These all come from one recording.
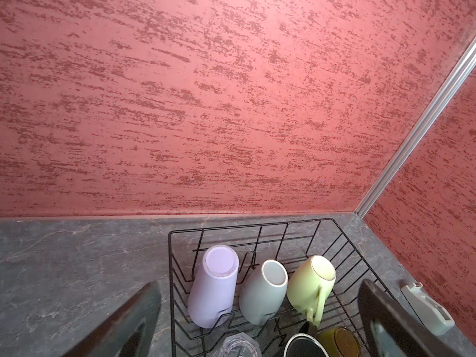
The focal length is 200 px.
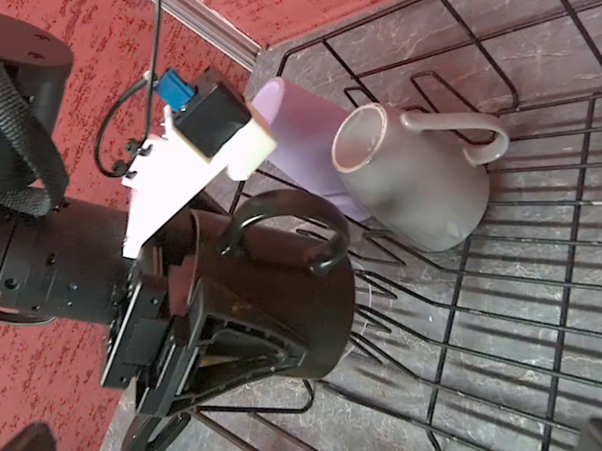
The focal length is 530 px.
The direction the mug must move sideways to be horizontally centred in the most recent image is left.
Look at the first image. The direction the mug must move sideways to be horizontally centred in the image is left.
